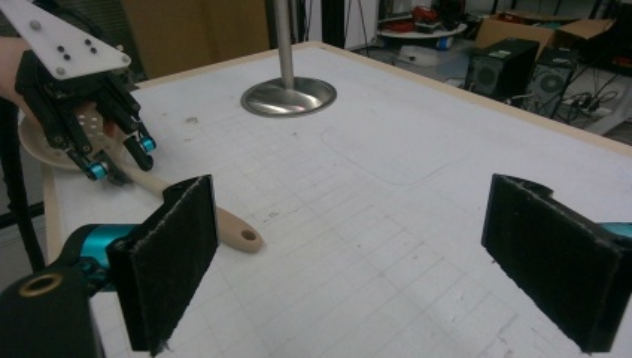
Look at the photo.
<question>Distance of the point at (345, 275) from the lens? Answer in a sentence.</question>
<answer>Its depth is about 23.9 cm.</answer>
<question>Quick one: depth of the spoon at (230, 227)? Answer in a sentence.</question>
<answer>I'd say 26.1 cm.</answer>
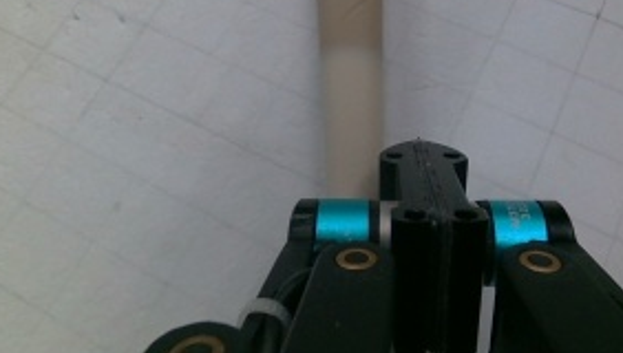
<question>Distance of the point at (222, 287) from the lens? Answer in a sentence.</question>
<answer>Its depth is about 12.5 cm.</answer>
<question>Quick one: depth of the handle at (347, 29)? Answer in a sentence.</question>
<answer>I'd say 13.4 cm.</answer>
